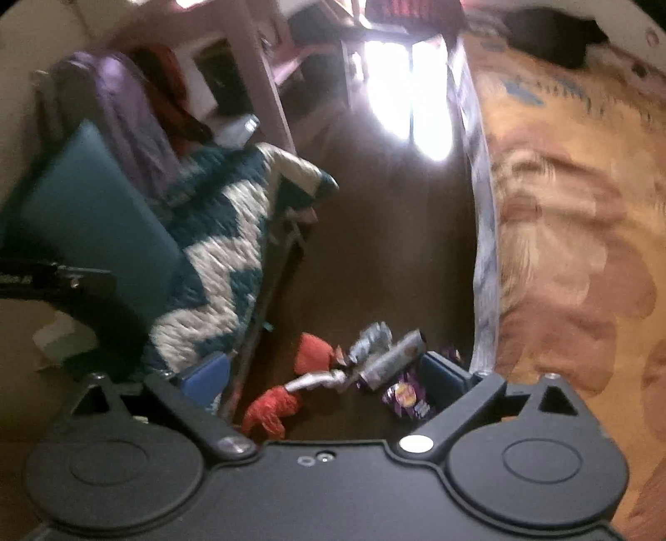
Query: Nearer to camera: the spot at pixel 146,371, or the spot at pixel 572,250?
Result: The spot at pixel 572,250, it seems.
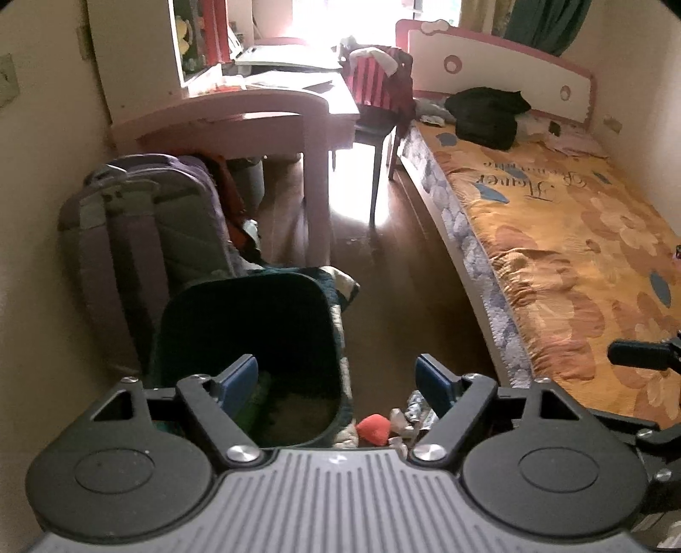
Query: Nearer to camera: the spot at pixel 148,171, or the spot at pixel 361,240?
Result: The spot at pixel 148,171, it seems.
